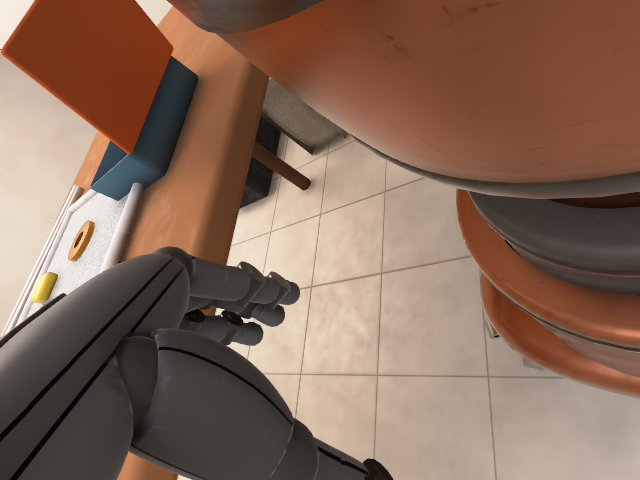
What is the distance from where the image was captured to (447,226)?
3.554ft

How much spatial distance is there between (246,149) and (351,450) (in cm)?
90.4

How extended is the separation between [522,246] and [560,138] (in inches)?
10.35

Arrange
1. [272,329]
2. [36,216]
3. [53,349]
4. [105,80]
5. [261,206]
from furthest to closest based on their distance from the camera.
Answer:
1. [36,216]
2. [261,206]
3. [272,329]
4. [105,80]
5. [53,349]

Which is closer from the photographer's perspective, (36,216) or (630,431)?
(630,431)

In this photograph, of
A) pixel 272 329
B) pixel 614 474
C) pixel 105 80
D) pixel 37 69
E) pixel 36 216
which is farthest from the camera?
pixel 36 216

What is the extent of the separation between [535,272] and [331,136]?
1322 millimetres

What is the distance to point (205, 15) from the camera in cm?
13.9

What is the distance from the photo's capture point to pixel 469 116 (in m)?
0.126

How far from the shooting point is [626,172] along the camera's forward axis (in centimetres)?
14.2

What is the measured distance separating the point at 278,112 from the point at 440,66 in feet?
4.823

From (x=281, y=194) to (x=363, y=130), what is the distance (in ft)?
5.217

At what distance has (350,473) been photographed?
9.4 cm

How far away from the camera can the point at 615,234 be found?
0.292m

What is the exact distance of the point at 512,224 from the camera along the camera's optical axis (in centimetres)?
35.1

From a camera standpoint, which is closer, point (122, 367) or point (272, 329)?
point (122, 367)

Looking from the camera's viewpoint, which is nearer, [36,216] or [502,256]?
[502,256]

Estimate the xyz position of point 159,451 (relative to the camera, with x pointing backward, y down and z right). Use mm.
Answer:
(-71, 39, -30)

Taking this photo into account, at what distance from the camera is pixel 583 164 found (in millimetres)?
140

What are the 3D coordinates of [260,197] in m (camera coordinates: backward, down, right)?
(-1.835, -0.205, -0.287)

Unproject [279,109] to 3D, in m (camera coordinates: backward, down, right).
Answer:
(-1.476, -0.506, -0.157)

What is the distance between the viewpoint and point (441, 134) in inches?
5.70

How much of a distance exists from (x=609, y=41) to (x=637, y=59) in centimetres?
1.0
